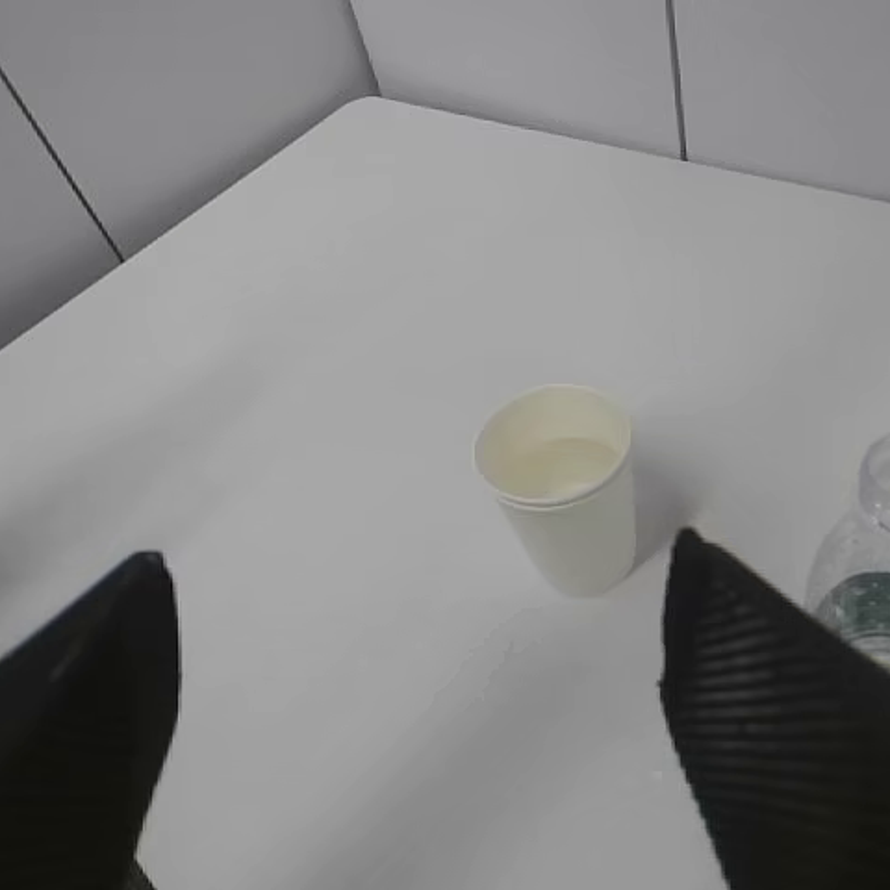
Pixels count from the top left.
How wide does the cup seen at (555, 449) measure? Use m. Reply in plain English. In reality, the cup seen at (555, 449) is 0.064 m wide.
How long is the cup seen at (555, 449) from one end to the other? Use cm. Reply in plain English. Judging from the image, the cup seen at (555, 449) is about 10.4 cm long.
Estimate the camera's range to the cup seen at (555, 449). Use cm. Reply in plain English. From the viewpoint of this photo, the cup seen at (555, 449) is 46.2 cm away.
